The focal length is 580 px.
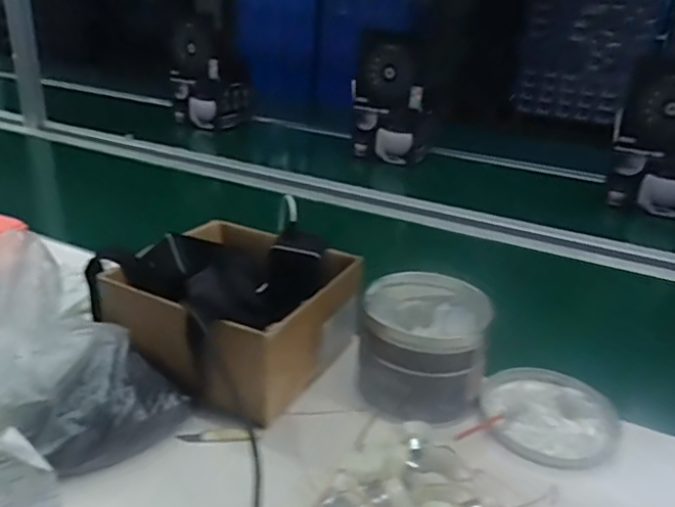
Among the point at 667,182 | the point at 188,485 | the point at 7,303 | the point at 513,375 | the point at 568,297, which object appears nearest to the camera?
the point at 188,485

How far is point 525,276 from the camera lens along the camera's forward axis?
1028 millimetres

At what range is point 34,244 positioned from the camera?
612mm

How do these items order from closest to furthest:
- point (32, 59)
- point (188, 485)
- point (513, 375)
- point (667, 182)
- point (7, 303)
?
point (188, 485), point (7, 303), point (513, 375), point (667, 182), point (32, 59)

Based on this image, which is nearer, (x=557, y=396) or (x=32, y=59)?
(x=557, y=396)

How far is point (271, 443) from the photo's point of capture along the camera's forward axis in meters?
0.527

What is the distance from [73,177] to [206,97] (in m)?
0.390

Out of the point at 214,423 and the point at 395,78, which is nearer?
the point at 214,423

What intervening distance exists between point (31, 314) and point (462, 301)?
1.393 ft

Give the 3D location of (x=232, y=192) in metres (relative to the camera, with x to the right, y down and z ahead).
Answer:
(-0.218, -0.126, 1.210)

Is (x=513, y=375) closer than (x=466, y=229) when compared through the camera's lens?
Yes

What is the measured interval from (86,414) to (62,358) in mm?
53

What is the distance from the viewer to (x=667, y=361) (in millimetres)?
1009

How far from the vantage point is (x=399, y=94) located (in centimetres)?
126.3

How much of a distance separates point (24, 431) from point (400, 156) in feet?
3.417

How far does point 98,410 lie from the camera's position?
1.586 ft

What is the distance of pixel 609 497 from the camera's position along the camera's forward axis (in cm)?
50.5

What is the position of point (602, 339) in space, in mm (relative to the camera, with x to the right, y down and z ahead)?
(477, 155, 1047)

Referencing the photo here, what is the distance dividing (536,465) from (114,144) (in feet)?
3.999

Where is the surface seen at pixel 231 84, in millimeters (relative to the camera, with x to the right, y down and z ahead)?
(-269, -429, 1477)

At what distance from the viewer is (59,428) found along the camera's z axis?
0.471 m

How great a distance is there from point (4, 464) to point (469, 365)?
1.297 ft

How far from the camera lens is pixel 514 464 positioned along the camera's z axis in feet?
1.710
